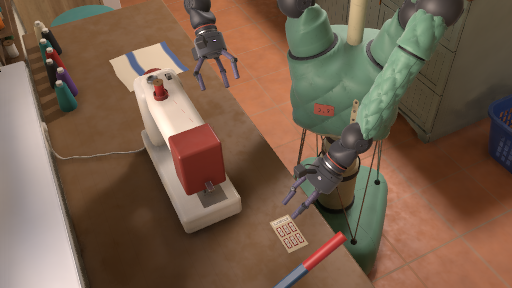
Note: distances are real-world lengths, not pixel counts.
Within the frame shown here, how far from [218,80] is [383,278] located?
109.4 centimetres

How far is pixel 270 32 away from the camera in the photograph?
11.172ft

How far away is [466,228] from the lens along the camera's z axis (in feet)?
7.175

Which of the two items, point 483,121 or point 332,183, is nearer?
point 332,183

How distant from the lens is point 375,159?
2.509 metres

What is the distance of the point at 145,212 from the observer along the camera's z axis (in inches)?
53.53

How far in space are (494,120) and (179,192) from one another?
170.8 cm

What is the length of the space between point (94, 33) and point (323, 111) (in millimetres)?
1116

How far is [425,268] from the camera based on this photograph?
205.4cm

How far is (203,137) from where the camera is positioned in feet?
3.759

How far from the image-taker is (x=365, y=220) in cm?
200.4

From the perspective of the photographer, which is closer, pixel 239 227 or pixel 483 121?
pixel 239 227

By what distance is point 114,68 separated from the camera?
1.854 meters

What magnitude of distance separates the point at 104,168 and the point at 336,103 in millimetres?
754

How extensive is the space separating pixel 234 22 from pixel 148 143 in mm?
2256

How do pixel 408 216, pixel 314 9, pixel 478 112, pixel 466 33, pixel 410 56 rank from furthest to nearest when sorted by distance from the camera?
pixel 478 112, pixel 408 216, pixel 466 33, pixel 314 9, pixel 410 56

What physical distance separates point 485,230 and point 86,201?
5.746ft

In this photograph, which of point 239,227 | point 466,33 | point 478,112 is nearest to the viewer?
point 239,227

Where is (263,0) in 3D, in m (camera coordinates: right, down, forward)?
(0.059, -1.129, 3.730)

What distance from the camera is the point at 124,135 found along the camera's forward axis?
5.208 feet

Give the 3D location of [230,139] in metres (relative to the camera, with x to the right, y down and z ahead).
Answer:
(-0.084, -0.015, 1.553)

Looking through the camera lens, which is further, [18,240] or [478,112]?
[478,112]

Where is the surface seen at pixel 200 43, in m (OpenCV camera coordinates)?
(-0.144, -0.261, 1.231)
